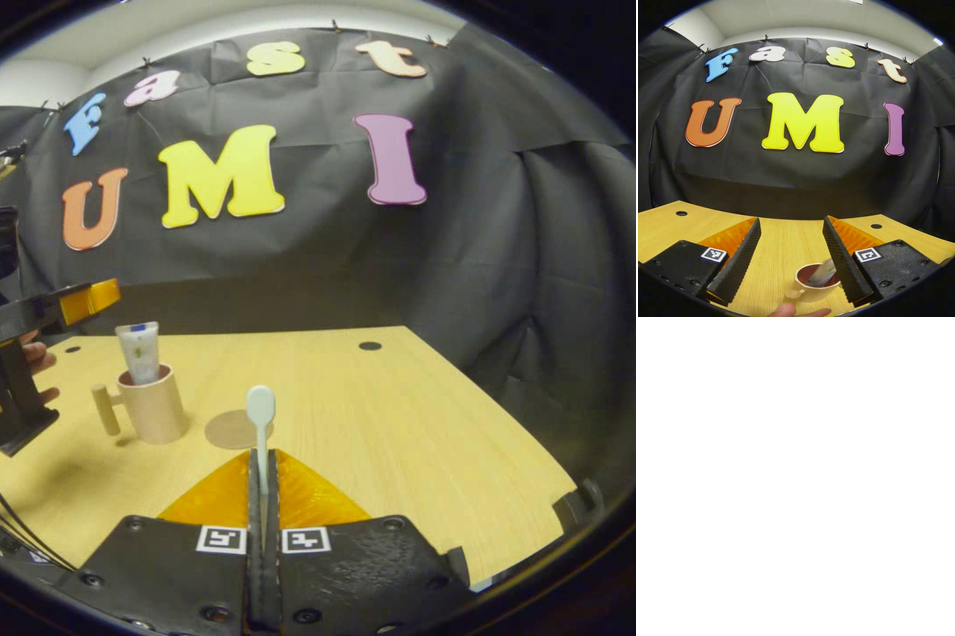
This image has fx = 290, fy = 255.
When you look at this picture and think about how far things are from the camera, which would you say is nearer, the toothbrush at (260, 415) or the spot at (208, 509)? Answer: The spot at (208, 509)
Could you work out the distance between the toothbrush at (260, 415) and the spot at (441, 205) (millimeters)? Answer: 704 mm
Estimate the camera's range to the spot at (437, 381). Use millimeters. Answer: 423 mm
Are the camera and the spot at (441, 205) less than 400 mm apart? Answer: No
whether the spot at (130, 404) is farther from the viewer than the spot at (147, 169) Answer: No
